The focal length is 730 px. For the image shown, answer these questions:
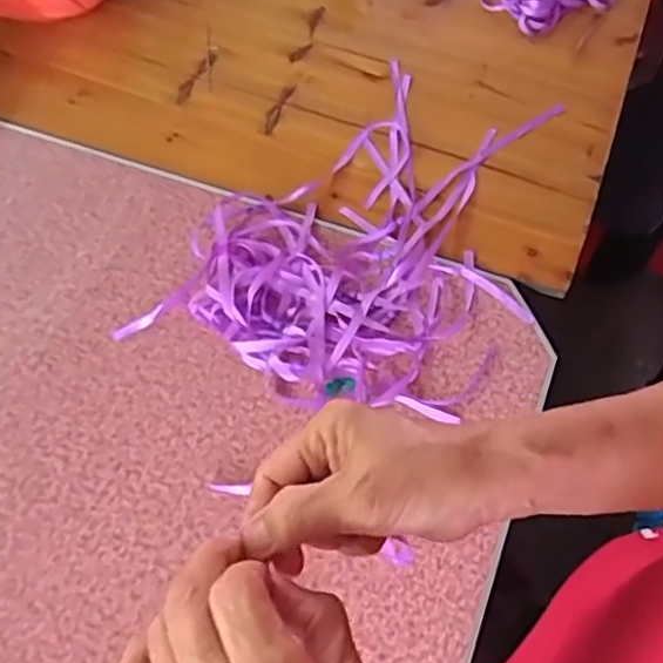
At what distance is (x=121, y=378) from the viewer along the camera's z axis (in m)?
0.73

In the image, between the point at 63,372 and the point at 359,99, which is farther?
the point at 359,99

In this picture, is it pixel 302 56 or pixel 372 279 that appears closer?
pixel 372 279

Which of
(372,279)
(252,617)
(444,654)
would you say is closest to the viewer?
(252,617)

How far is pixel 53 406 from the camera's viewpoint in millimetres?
729

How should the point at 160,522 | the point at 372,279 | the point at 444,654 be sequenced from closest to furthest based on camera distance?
1. the point at 444,654
2. the point at 160,522
3. the point at 372,279

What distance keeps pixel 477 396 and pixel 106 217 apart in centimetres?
43.5

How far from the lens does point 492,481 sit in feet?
1.09

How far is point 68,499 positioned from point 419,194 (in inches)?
17.62

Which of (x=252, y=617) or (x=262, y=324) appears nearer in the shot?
(x=252, y=617)

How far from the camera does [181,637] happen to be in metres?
0.31

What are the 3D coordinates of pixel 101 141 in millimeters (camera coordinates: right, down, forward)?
(-257, -220, 863)

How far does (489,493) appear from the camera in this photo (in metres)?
0.34

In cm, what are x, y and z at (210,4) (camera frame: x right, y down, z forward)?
(-15.4, -42.6, 93.8)

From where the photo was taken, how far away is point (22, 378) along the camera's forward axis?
0.74m

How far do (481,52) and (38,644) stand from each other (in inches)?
29.57

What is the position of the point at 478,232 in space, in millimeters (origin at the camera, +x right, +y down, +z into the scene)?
(158, -106, 758)

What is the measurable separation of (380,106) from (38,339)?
439 millimetres

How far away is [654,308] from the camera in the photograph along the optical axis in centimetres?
138.4

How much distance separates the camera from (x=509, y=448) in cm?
33.8

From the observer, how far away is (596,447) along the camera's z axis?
34.6cm

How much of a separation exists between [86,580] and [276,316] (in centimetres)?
26.9

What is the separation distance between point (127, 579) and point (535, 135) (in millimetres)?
603
